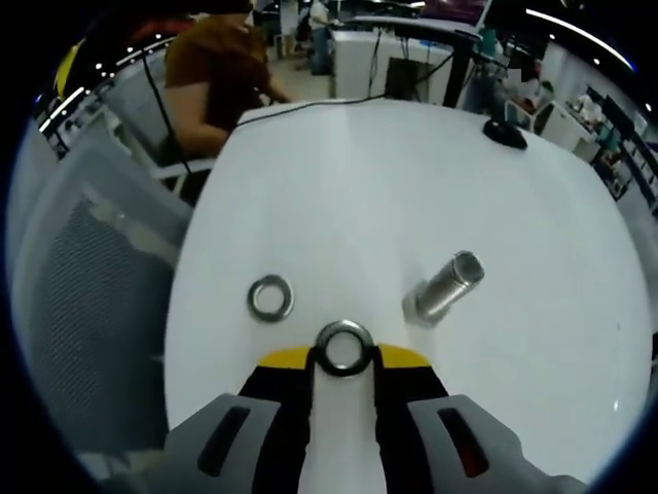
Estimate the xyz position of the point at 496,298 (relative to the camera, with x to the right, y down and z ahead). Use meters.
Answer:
(0.129, 0.038, 0.138)

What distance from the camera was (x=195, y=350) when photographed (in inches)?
4.94

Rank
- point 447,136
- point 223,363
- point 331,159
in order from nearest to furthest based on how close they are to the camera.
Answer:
1. point 223,363
2. point 331,159
3. point 447,136

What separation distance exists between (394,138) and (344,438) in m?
0.302

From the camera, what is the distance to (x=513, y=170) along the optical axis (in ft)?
0.732

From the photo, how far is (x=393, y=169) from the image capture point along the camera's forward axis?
0.210 m

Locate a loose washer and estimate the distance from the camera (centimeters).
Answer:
(269,297), 14.7 centimeters

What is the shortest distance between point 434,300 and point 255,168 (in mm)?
215

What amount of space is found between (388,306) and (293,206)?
4.53 inches

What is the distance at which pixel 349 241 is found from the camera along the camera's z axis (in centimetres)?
16.8

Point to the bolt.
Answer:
[445,287]

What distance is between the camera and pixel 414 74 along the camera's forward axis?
4.353 feet

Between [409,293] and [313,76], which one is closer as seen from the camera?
[409,293]

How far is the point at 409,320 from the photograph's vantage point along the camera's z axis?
0.445 feet

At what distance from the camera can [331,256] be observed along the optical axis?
162mm

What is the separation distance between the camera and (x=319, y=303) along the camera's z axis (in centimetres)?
14.4

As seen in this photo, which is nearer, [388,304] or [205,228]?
[388,304]

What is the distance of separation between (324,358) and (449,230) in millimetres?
144

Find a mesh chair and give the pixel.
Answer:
(93, 257)

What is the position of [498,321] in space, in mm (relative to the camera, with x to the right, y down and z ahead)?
(126, 55, 129)
